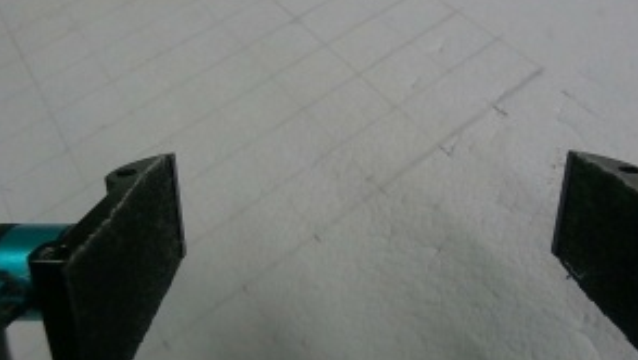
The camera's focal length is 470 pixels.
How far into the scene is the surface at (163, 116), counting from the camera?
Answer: 16.2 cm
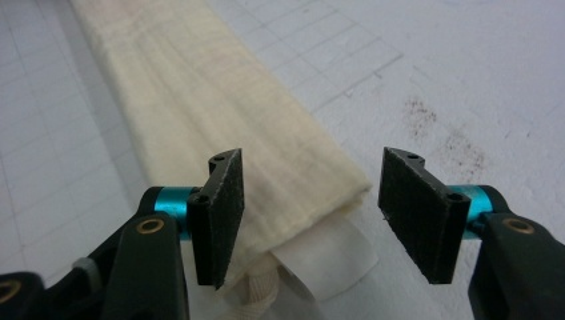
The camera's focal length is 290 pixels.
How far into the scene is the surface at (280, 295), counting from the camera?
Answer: 10.7 cm
